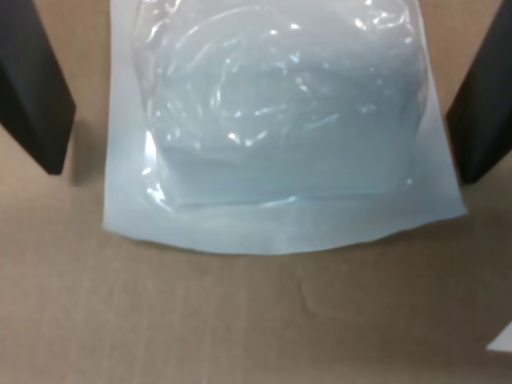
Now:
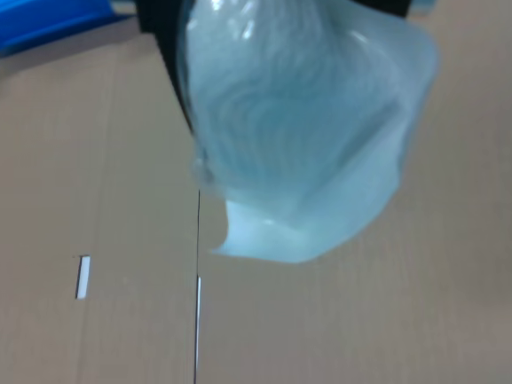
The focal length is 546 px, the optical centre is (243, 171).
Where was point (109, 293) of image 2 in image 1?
out of view
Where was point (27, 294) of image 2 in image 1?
out of view
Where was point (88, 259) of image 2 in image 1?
out of view
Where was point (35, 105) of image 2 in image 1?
out of view
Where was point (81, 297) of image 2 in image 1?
out of view
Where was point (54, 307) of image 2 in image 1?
out of view
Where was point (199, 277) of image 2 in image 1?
out of view
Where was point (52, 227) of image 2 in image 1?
out of view
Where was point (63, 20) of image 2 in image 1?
out of view
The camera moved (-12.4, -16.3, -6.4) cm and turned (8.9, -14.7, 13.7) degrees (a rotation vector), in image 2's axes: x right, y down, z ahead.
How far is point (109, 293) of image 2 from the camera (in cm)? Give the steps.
Same point in image 1: out of view, so can't triangulate
Depth by eye ≈ 34.0 cm
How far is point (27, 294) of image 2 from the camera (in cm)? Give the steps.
Same point in image 1: out of view, so can't triangulate
Depth by eye ≈ 36.3 cm
